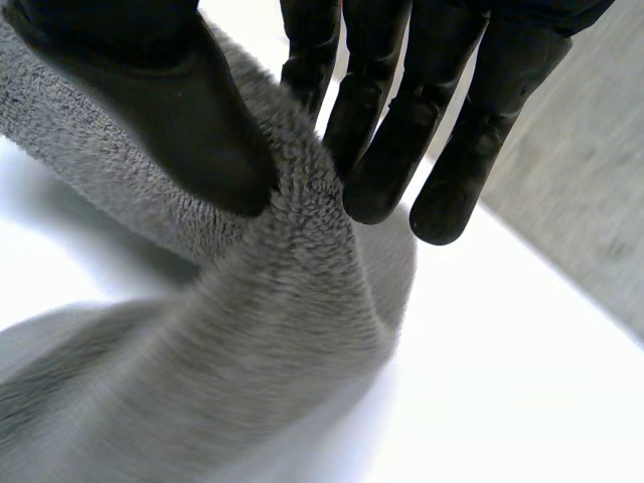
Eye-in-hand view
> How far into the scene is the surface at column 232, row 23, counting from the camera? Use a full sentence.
The photo places the surface at column 232, row 23 at a depth of 861mm.
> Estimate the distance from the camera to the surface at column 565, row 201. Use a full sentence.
Seen from the camera, the surface at column 565, row 201 lies at a depth of 572mm.
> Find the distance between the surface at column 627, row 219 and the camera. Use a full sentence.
Measured from the camera, the surface at column 627, row 219 is 521mm away.
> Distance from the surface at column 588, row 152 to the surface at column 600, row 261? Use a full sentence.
Measured in 3D, the distance from the surface at column 600, row 261 to the surface at column 588, row 152 is 152mm.
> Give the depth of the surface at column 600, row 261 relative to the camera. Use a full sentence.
The depth of the surface at column 600, row 261 is 547mm.
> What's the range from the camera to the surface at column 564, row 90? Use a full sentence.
The photo places the surface at column 564, row 90 at a depth of 561mm.
